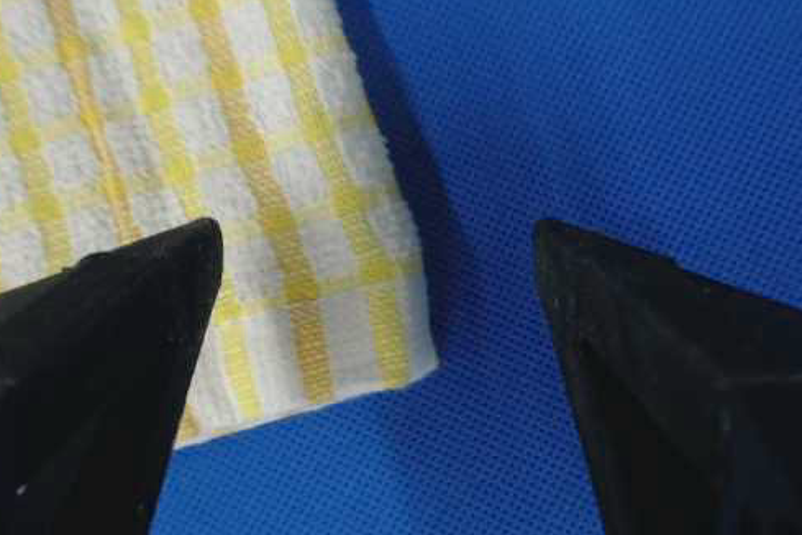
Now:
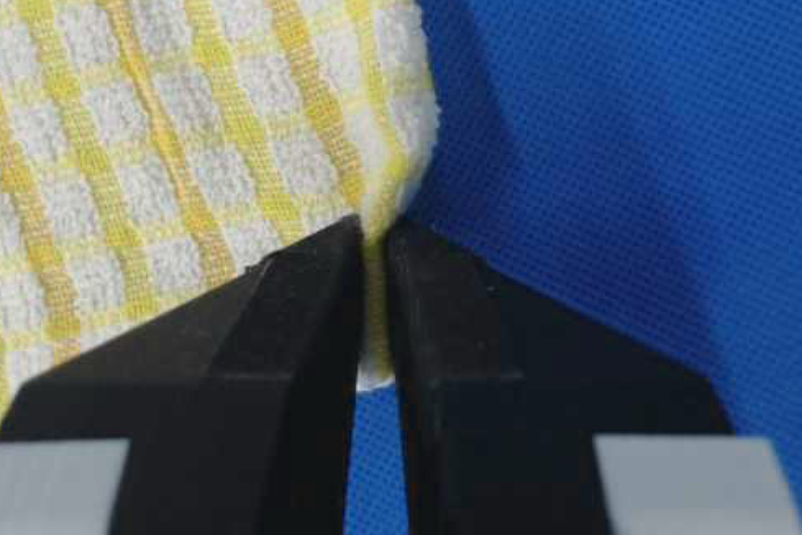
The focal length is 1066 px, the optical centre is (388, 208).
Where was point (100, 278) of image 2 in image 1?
hidden
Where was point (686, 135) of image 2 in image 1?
[610, 170]
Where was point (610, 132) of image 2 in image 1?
[541, 170]
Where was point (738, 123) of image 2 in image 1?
[658, 159]
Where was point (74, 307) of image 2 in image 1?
hidden
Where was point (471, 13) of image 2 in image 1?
[411, 66]
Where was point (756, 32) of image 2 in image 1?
[670, 75]
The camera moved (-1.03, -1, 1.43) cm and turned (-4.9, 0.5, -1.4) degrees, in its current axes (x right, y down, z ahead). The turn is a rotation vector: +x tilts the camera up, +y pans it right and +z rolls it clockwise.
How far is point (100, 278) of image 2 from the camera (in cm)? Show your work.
Same point in image 1: hidden, so can't triangulate
Estimated depth: about 18.3 cm
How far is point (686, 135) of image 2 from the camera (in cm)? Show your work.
Same point in image 1: (610, 170)
Lens distortion: small
With the camera's turn undone = (610, 170) rotated by (4.9, -0.5, 1.4) degrees = (604, 84)
Disparity in x = 604 - 686 = -82 px
Pixels from centre = 604 - 388 = 216 px
Depth = (focal length * move right - pixels from centre * move ahead) / disparity = (1066 * (-1.03) - 216 * 1.43) / (-82) = (-1097.98 - 308.88) / (-82) = -1406.86 / (-82) = 17.2 cm
